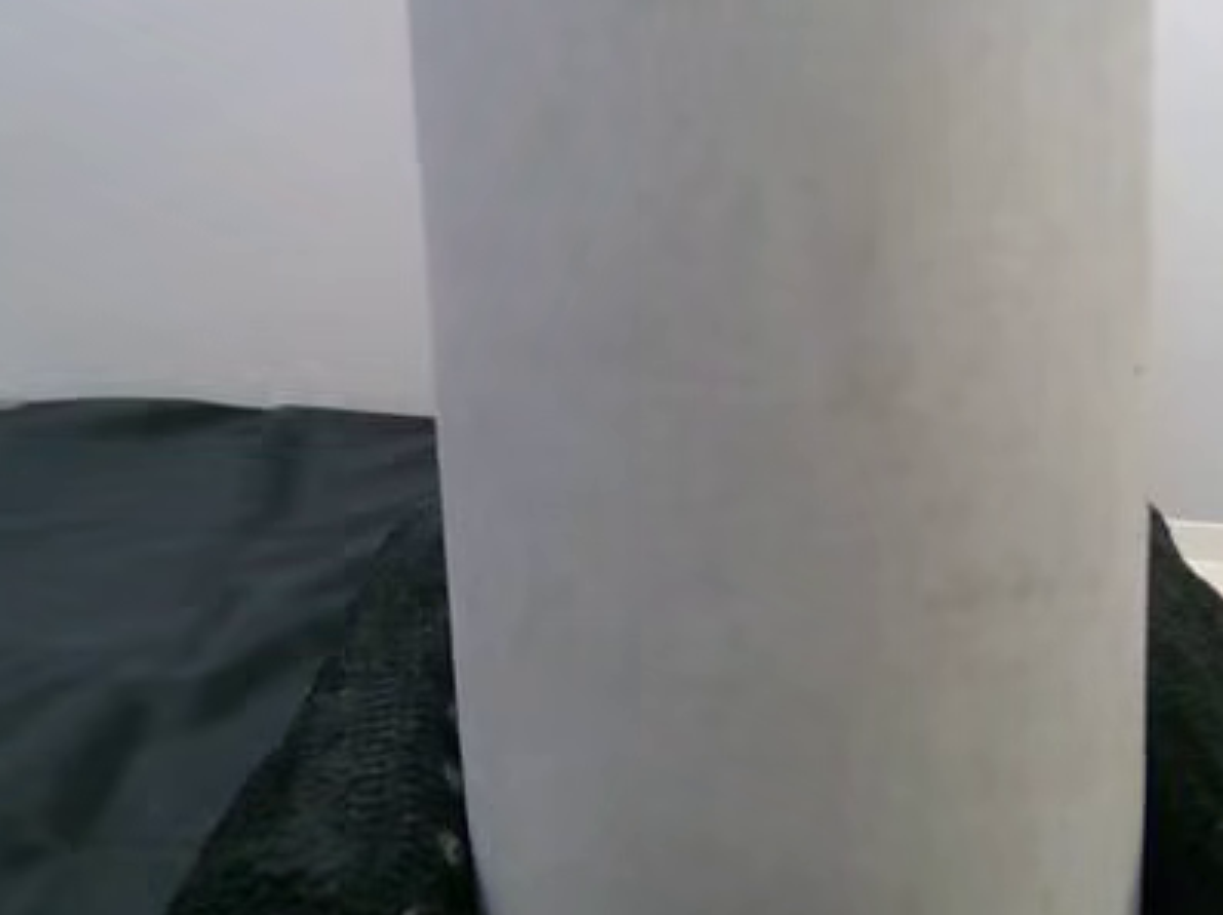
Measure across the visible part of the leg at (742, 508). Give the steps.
Actual size ~ 3.3 cm
Opposite edges: (448, 508), (1144, 508)
Apparent size = 1144 - 448 = 696 px
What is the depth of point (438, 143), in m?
0.059
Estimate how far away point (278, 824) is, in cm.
6.0
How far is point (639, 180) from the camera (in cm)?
5.3
